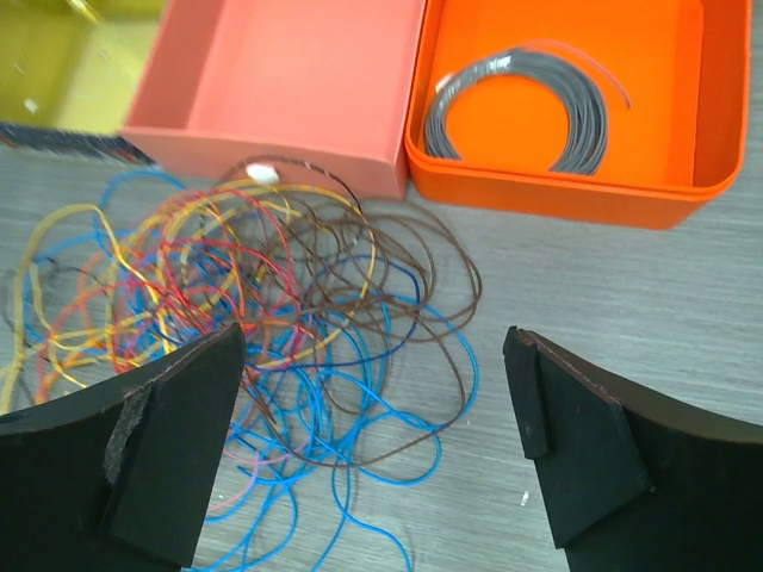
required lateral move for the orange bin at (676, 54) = right
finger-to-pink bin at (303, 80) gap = 28.1 cm
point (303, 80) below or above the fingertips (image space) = above
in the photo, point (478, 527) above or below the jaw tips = below
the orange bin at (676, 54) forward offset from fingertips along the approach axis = 24.7 cm
